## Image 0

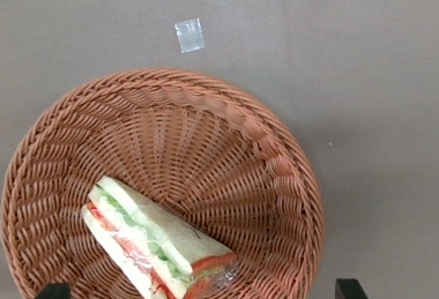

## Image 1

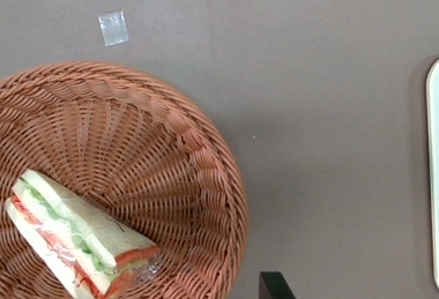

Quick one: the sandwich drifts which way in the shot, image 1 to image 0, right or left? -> right
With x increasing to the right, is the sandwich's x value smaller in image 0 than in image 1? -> no
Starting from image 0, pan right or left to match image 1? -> right
